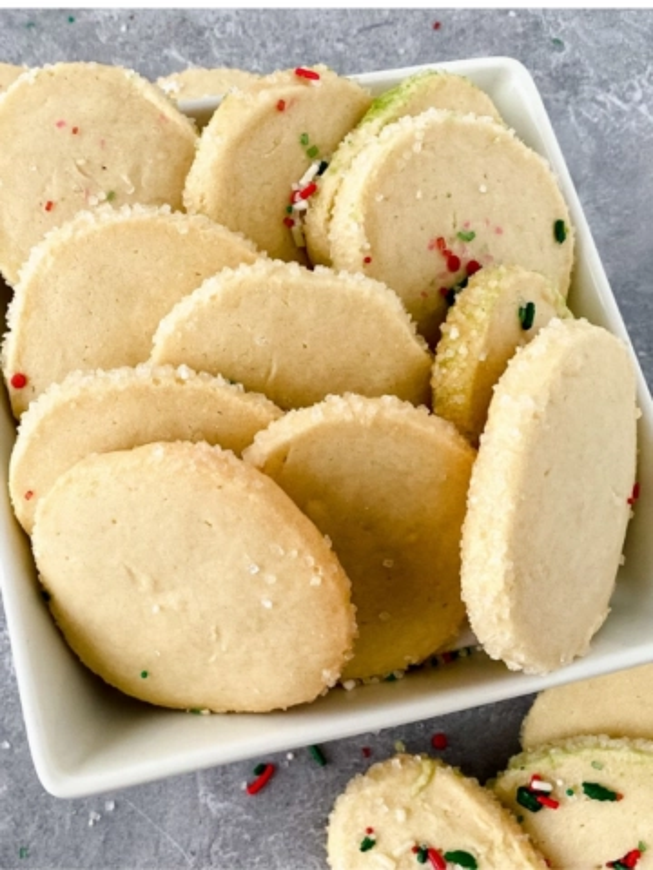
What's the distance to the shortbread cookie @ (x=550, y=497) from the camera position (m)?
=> 0.26 m
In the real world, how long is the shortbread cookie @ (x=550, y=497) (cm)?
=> 6 cm
